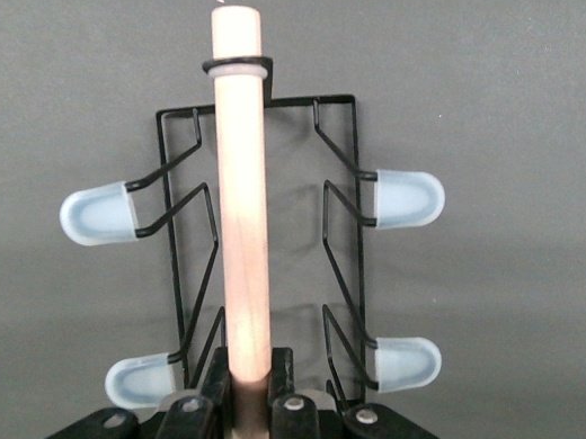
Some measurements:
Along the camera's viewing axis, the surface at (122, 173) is 30.0 cm out.
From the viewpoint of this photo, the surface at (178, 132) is 29.6 cm away.
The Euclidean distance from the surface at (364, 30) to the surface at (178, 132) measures 14.1 cm.
